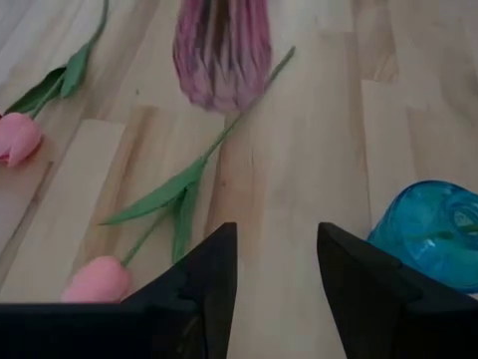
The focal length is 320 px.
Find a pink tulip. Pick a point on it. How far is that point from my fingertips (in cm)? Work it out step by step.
Where the fingertips would meet: pixel (279, 239), depth ≈ 11.0 cm
Pink tulip: pixel (97, 279), depth ≈ 21.9 cm
Forward = object depth - fingertip depth = 21.9 - 11.0 = 10.9 cm
Right of the fingertips ≈ -11.4 cm
Down from the fingertips ≈ 4.7 cm
Distance = sqrt(forward^2 + right^2 + down^2) = sqrt(10.9^2 + (-11.4)^2 + 4.7^2) = 16.5 cm
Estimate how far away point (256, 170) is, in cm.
29.5
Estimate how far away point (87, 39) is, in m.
0.364
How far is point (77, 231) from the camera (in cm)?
25.7
